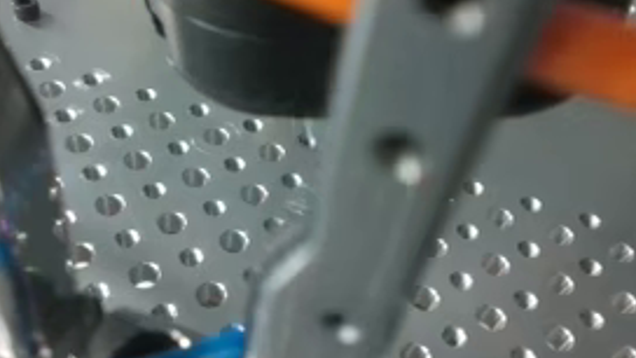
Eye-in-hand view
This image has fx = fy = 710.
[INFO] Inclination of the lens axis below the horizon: 49 deg
